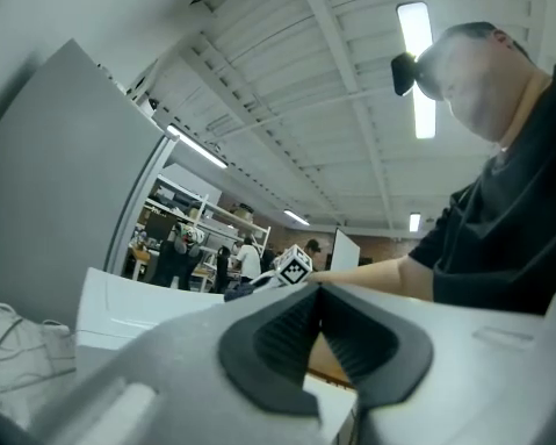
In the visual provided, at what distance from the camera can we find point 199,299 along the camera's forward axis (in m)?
0.503

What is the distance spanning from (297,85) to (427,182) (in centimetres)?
257.6

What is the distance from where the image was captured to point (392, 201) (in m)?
3.226

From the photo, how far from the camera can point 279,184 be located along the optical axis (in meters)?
3.958

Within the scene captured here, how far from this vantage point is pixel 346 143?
2.127 metres

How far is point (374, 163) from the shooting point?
207.5 cm

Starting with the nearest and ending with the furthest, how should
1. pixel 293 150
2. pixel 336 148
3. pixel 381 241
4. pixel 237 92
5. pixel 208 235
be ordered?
1. pixel 237 92
2. pixel 336 148
3. pixel 293 150
4. pixel 381 241
5. pixel 208 235

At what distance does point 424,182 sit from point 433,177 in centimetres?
23.6

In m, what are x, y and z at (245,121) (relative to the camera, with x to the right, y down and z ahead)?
(-0.473, -1.330, 2.124)

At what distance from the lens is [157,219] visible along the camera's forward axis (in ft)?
7.593

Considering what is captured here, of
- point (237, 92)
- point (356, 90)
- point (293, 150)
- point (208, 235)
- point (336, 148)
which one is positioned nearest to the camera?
point (356, 90)

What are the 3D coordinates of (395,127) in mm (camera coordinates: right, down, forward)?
(1354, -1102, 1575)

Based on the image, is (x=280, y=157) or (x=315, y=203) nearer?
(x=280, y=157)

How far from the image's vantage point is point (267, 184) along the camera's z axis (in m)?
4.158

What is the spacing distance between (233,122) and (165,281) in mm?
2305

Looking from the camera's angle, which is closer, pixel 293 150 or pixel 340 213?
pixel 293 150

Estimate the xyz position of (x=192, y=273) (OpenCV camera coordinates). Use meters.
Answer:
(-1.065, 0.642, 2.123)

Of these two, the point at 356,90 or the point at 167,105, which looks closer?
the point at 356,90

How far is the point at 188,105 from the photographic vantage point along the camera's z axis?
2289 mm

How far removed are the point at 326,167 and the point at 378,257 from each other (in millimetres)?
2883

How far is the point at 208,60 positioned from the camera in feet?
4.862

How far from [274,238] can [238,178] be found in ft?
6.021

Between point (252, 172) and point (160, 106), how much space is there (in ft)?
7.312
